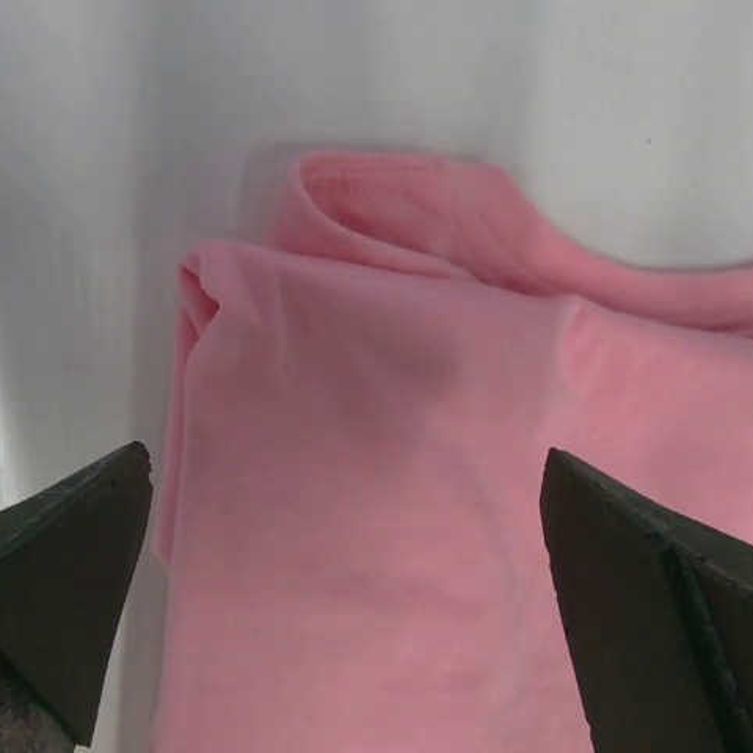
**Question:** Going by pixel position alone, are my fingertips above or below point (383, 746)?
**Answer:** above

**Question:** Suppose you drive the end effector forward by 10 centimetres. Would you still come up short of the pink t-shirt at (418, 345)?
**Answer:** no

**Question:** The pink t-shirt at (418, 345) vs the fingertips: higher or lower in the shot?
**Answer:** higher

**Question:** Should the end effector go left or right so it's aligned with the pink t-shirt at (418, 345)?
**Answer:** right

